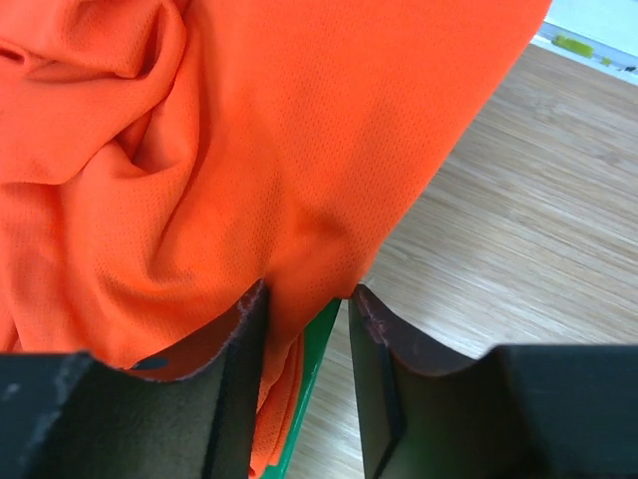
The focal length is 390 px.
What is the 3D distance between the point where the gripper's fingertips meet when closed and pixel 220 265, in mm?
35

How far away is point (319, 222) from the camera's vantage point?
130 mm

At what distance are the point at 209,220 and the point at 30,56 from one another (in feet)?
0.28

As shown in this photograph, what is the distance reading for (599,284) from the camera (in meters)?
0.18

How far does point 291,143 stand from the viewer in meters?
0.13

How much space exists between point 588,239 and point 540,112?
0.207 feet

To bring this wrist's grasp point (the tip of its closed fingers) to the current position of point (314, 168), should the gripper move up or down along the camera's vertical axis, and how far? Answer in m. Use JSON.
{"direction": "up", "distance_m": 0.042}

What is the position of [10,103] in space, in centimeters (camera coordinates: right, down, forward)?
(-11.1, -5.0, 13.9)

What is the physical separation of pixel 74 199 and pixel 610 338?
243 mm

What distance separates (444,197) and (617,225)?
0.08 metres

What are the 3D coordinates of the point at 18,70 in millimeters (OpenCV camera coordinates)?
(-110, -63, 142)

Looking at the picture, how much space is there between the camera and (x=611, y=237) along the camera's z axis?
17.8cm

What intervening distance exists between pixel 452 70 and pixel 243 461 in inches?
4.70

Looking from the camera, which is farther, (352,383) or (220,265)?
(352,383)

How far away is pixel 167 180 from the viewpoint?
0.444 feet

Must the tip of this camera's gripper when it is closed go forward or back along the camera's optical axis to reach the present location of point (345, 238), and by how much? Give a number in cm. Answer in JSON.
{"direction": "back", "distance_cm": 2.2}

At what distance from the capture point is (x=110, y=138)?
0.14 m

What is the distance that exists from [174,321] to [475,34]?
0.14 m

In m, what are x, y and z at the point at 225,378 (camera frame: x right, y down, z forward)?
(-0.018, 0.026, 0.075)

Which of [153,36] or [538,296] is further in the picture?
[538,296]

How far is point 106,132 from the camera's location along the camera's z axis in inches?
5.36

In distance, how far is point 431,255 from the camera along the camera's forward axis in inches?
7.55

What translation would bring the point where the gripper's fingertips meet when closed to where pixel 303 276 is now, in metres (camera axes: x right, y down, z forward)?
(-0.002, -0.006, -0.016)

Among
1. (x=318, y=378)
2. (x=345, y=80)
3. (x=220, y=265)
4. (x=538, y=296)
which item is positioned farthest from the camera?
(x=318, y=378)

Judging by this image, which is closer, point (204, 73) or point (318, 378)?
point (204, 73)

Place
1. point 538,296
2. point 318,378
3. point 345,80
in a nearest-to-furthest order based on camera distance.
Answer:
point 345,80 < point 538,296 < point 318,378

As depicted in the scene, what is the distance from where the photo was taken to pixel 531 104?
17.7 cm
